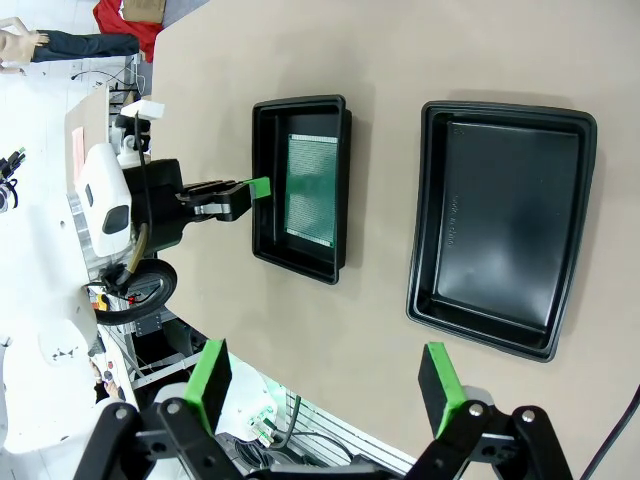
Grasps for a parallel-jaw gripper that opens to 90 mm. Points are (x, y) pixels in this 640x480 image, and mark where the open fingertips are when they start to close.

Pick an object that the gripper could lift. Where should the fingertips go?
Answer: [[553, 241], [593, 245]]

